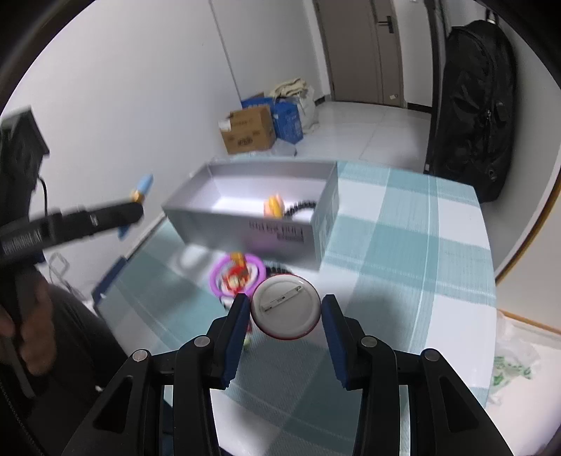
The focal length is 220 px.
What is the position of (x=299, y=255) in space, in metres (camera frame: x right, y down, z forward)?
(0.011, 0.011, 0.186)

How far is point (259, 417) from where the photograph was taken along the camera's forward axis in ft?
0.386

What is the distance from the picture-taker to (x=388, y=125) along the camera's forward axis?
142.3 cm

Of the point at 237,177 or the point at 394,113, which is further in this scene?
the point at 394,113

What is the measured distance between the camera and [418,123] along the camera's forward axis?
1403 mm

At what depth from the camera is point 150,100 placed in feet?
2.237

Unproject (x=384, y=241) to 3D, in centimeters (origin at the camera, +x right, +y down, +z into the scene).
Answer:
(9.9, -0.3, 20.3)

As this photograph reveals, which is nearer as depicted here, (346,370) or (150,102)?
(346,370)

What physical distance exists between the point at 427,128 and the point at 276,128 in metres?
1.267

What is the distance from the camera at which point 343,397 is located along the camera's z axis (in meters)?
0.118

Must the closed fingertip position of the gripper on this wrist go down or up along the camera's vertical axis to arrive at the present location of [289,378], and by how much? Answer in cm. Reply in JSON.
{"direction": "down", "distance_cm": 6.2}

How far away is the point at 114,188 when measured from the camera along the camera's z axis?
2.301 feet

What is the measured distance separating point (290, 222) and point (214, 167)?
0.176 meters

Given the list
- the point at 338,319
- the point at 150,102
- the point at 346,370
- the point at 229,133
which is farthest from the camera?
the point at 229,133

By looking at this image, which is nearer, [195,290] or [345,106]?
[195,290]

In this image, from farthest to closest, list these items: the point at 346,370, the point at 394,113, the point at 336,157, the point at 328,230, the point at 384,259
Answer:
the point at 394,113 > the point at 336,157 > the point at 328,230 > the point at 384,259 > the point at 346,370

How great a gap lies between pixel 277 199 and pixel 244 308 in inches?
6.38

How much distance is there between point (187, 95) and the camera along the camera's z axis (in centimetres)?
83.4

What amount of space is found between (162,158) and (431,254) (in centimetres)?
110.5

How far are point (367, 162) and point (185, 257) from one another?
111.7cm

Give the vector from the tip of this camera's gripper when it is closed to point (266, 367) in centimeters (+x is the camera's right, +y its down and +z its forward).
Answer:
(-1.6, 5.8, 1.5)

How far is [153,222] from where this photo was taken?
3.075 feet

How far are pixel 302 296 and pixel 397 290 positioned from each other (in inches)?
3.73

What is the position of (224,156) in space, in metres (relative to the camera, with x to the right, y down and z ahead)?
(-0.357, -0.502, 1.147)

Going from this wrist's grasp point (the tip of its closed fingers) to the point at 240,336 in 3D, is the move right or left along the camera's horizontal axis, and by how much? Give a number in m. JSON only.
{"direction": "left", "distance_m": 0.022}

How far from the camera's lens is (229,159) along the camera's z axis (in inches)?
43.74

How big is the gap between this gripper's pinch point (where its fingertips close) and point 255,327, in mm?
59
